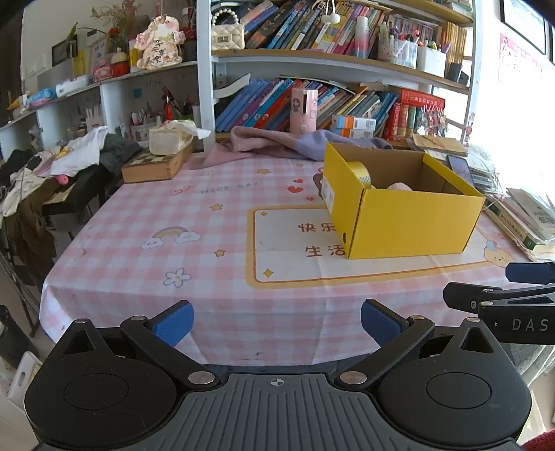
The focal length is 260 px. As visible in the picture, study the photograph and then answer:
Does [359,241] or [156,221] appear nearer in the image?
[359,241]

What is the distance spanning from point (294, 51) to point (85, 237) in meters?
0.740

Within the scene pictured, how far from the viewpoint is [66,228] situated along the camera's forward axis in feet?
3.149

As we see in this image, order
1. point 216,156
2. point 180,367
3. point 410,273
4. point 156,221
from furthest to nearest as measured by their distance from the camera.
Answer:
point 216,156 → point 156,221 → point 410,273 → point 180,367

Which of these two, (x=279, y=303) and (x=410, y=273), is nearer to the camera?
(x=279, y=303)

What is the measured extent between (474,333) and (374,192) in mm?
260

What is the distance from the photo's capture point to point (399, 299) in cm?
33.0

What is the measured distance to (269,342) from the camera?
369 mm

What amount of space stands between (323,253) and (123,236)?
352 millimetres

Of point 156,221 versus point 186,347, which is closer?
point 186,347

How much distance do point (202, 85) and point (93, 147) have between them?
1.265 feet

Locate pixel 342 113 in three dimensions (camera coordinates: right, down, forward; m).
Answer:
(0.215, -0.428, 0.792)

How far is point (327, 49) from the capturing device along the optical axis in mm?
666

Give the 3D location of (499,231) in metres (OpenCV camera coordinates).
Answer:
(0.532, -0.019, 0.458)

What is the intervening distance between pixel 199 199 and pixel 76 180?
1.482ft

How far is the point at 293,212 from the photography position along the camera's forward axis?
1.591 ft

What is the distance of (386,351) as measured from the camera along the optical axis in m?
0.070

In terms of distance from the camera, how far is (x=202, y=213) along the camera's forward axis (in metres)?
0.474

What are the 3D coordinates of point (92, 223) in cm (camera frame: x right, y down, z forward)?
(-39.5, -3.5, 44.6)

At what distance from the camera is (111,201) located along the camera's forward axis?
1.698ft

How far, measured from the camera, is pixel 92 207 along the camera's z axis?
932 millimetres

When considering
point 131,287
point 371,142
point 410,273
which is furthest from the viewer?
point 371,142

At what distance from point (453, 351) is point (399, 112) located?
3.354 ft
